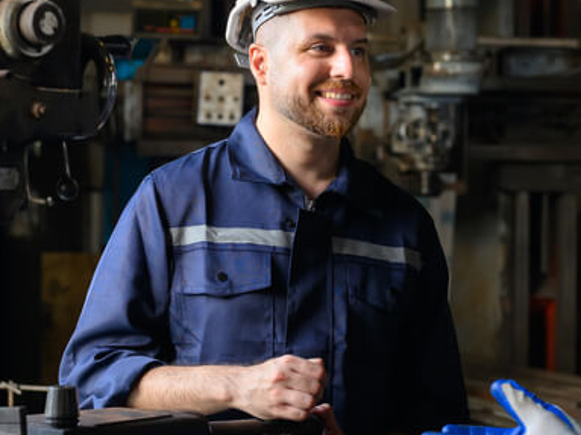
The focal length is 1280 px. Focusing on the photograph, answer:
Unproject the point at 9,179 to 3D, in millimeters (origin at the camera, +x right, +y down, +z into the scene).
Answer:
(-336, -45, 1542)

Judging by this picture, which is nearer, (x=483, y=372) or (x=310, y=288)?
(x=310, y=288)

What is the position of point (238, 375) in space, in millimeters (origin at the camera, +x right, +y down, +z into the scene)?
(-71, 218, 1764)

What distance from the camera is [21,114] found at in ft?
4.82

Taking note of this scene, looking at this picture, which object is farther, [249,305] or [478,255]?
[478,255]

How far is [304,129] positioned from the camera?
6.51 ft

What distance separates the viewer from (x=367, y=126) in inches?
208

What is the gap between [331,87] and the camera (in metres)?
1.95

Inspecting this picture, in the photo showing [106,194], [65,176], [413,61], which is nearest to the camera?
[65,176]

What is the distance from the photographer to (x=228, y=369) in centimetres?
180

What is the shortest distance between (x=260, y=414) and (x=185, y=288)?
302 millimetres

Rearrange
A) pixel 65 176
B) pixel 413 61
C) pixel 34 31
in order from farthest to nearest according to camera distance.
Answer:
pixel 413 61, pixel 65 176, pixel 34 31

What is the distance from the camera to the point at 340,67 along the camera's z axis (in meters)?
1.96

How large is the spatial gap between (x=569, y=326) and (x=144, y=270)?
415 cm

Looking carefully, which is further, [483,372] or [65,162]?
[483,372]

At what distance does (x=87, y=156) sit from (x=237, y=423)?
5820 millimetres

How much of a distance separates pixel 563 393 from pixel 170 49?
6.71 feet

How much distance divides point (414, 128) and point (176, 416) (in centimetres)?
352

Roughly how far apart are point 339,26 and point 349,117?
15 cm

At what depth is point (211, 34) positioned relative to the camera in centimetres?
544

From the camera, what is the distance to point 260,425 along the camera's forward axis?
168 cm

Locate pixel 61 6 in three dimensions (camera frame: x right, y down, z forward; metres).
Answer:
(-0.27, -0.25, 1.52)

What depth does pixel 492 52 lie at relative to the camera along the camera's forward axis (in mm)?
5561
